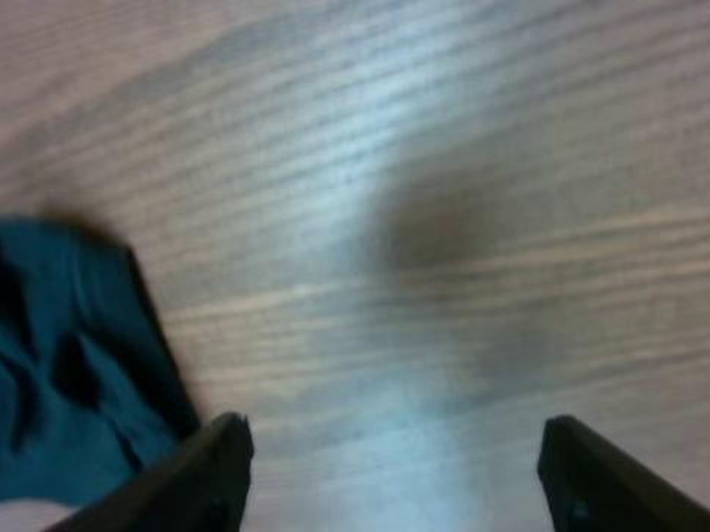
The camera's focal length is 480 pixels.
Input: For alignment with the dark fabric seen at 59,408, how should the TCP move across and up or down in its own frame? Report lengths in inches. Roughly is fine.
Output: Move the gripper 6 inches to the left and 3 inches down.
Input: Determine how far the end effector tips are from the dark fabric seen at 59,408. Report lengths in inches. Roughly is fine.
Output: Around 8 inches, I'd say.
